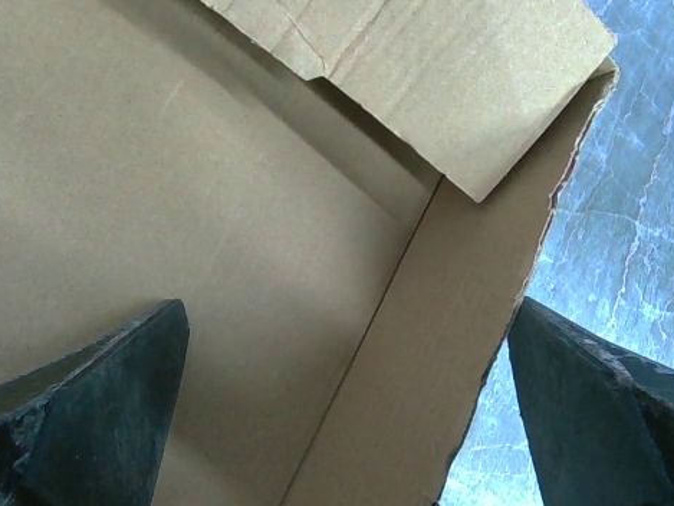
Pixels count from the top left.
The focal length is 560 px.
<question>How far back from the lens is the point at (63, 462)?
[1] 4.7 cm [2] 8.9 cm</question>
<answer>2</answer>
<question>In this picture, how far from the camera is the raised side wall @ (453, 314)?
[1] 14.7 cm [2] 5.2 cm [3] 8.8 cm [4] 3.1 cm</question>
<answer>1</answer>
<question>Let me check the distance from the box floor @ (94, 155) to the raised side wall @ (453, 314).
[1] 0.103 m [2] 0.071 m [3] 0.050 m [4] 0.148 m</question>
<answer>1</answer>
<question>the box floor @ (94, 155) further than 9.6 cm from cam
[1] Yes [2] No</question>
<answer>1</answer>
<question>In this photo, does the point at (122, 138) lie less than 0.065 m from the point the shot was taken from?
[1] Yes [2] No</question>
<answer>2</answer>
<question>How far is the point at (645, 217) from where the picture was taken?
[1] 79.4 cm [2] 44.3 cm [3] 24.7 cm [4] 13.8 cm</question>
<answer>3</answer>
